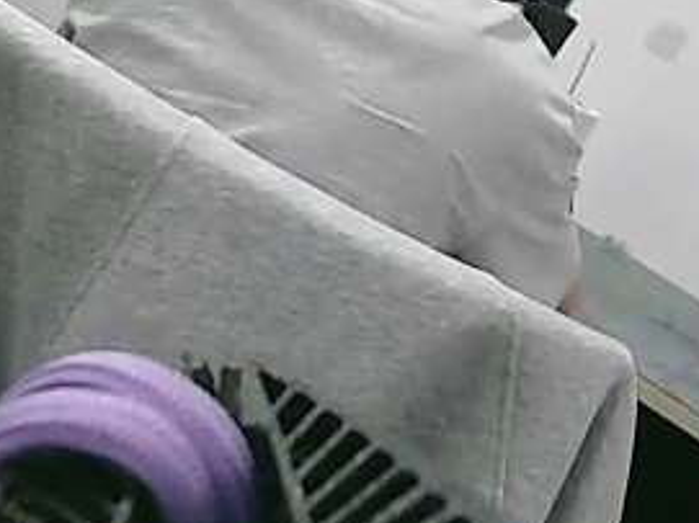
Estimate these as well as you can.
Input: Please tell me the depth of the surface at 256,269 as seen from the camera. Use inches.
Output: It's 22.5 in away.
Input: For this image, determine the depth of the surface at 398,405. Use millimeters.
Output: It's 598 mm away.
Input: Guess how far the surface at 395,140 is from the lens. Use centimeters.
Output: 73.0 cm, roughly.
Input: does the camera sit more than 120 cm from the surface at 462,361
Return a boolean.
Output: False
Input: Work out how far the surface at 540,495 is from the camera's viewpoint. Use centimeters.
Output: Depth: 62.7 cm.
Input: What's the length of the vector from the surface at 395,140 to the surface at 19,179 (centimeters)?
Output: Approximately 25.4 cm.
